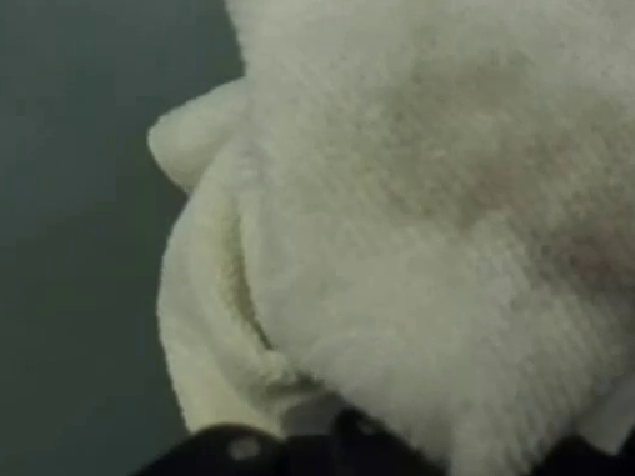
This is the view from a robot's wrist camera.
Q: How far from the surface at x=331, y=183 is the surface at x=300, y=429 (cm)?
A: They're about 4.0 cm apart.
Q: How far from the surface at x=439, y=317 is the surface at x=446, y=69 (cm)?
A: They're about 3.6 cm apart.
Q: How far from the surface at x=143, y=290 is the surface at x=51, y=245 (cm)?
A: They're about 2.5 cm apart.
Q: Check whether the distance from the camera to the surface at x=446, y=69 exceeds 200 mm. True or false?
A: False.
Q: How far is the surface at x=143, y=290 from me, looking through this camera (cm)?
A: Its depth is about 22.4 cm.
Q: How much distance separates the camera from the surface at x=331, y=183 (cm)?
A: The depth is 13.2 cm.
